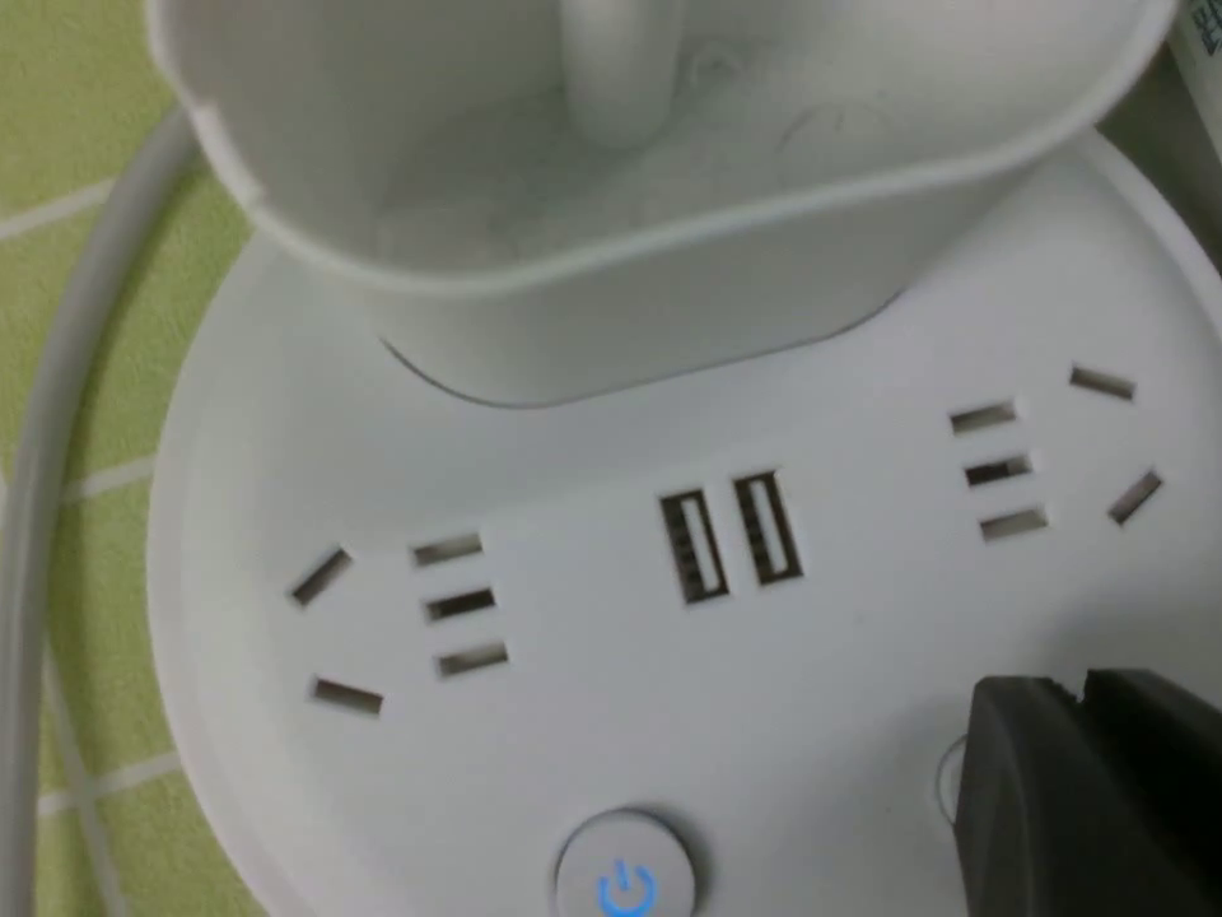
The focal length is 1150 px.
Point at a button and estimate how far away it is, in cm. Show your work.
Pixel: (625, 876)
Endpoints: (560, 863), (690, 863)
Size in pixels = 690 - 560 = 130 px
Physical size ≈ 1.3 cm
Distance = focal length * physical size / size in pixels = 1150 * 1.3 / 130 = 11.5 cm
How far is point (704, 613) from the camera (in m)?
0.122
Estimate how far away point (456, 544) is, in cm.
12.2
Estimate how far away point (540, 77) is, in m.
0.124
